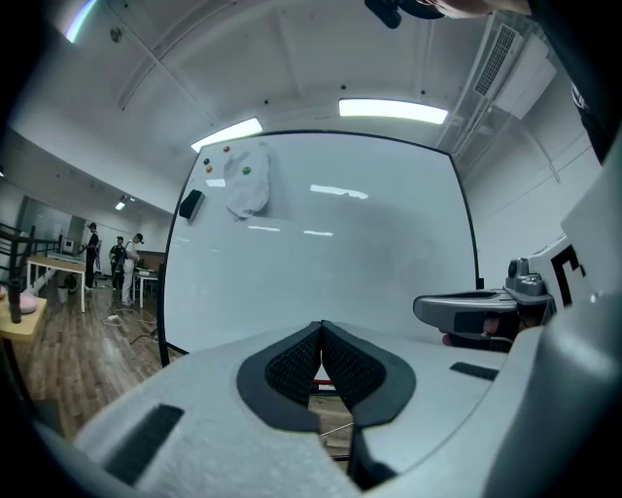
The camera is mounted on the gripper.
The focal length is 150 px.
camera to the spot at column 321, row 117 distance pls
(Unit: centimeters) 172.7 cm.
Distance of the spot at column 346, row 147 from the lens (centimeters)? 48.7 cm.
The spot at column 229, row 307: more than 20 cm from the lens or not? Yep.
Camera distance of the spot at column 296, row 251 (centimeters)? 42.1 cm.
